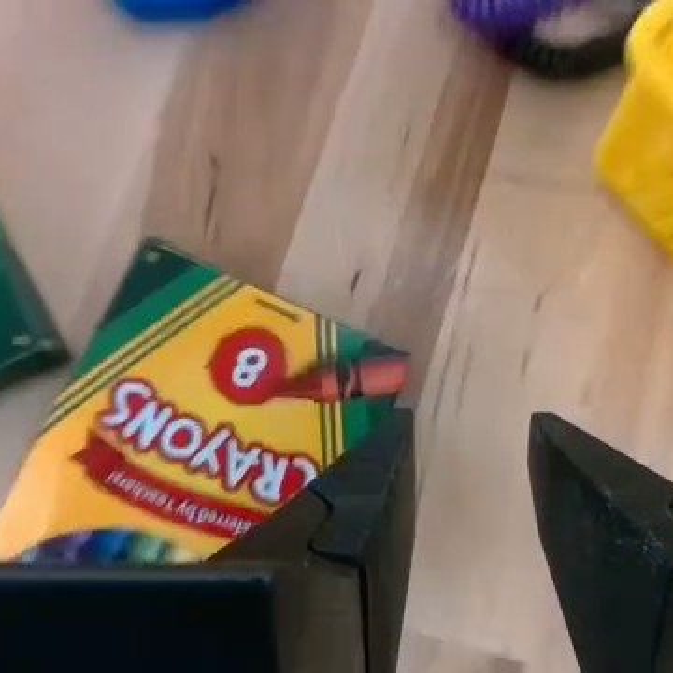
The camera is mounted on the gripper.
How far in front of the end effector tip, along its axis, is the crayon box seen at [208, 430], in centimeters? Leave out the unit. 2.5
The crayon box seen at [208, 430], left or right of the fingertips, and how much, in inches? left by 2.2
